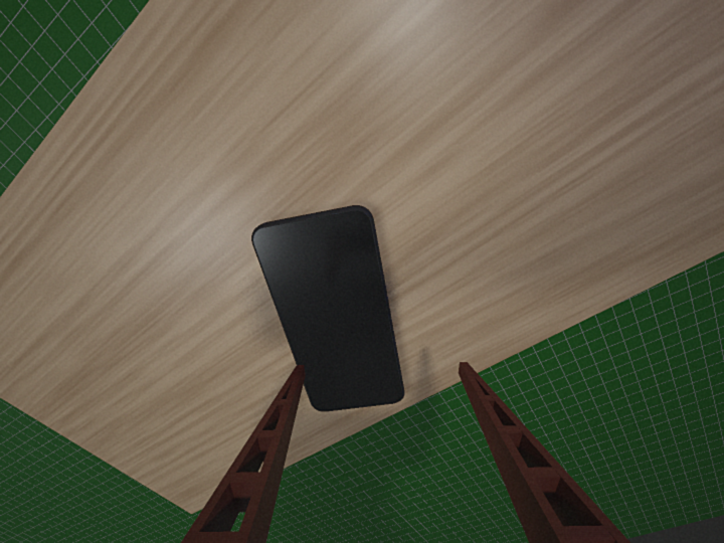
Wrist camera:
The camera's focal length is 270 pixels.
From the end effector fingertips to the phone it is 2.3 inches.
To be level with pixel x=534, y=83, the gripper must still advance 2.0 inches.
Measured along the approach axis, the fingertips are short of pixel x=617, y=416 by 2.2 inches.
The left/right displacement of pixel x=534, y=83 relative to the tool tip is 3.0 inches to the right.
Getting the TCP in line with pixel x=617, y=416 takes 7.7 inches to the right and 3.8 inches down.
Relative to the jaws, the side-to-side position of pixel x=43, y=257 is 8.5 inches to the left.
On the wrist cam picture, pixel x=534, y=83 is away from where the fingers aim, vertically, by 5.1 inches up.
